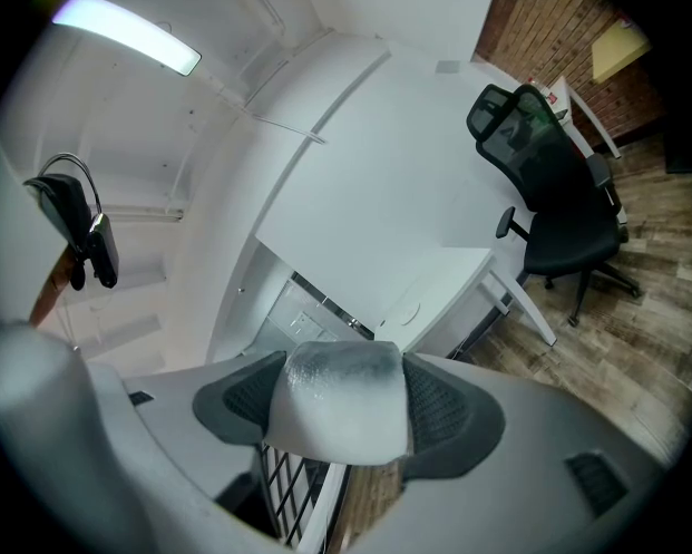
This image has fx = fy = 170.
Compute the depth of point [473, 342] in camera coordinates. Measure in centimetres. 122.3
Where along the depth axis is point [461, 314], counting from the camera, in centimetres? 121.3
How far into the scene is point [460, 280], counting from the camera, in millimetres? 658
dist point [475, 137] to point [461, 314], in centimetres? 126.7
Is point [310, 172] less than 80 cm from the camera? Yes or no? No
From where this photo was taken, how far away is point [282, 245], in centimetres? 148.2
